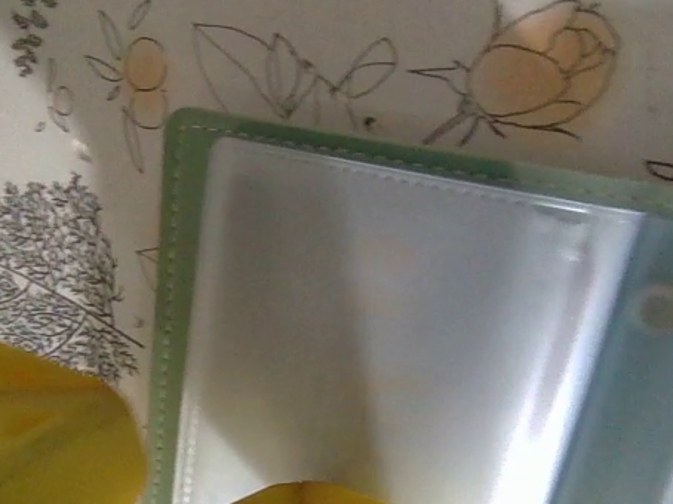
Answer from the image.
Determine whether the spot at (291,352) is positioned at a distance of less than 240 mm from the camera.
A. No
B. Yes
B. Yes
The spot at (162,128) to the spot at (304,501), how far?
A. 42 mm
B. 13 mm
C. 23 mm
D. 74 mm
D. 74 mm
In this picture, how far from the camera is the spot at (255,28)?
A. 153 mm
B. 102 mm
B. 102 mm
